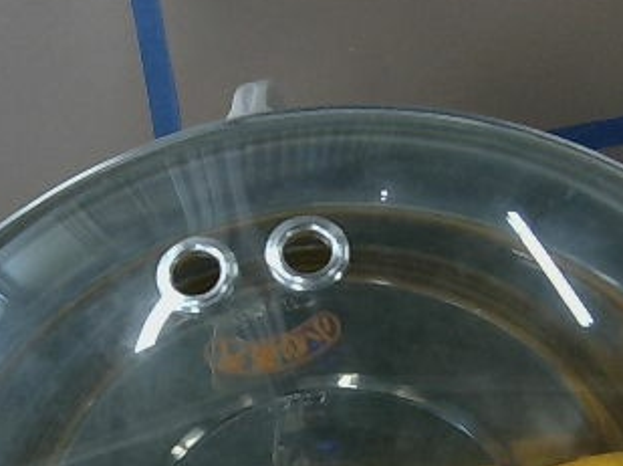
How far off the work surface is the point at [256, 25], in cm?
0.0

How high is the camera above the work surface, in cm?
32.7

